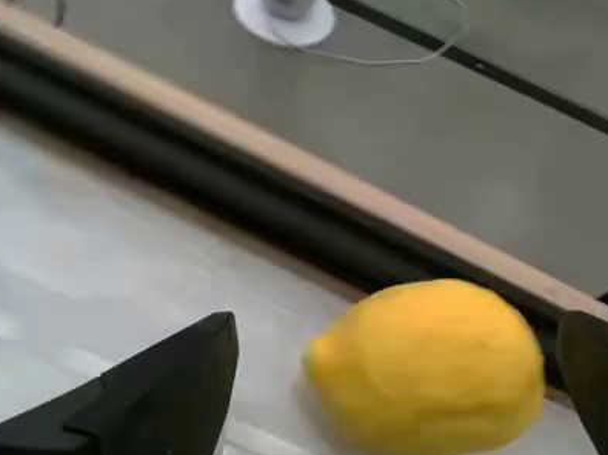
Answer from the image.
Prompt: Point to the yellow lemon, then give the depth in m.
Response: 427,366, 0.13 m

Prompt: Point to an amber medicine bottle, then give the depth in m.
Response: Not in frame

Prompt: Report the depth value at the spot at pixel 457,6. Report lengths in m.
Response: Roughly 1.79 m

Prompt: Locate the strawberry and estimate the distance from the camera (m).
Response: Not visible

